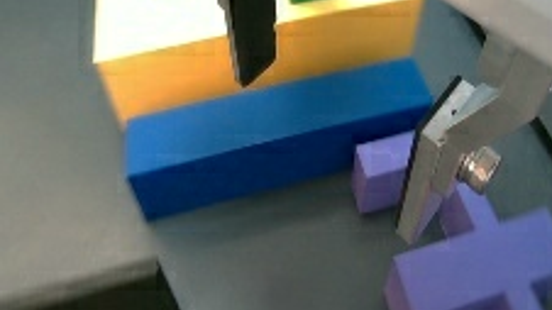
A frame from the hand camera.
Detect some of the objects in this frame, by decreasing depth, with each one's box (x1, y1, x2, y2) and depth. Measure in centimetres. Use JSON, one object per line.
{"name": "purple block", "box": [352, 132, 413, 215], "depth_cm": 23.8}
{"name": "blue rectangular block", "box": [125, 59, 432, 220], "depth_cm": 23.4}

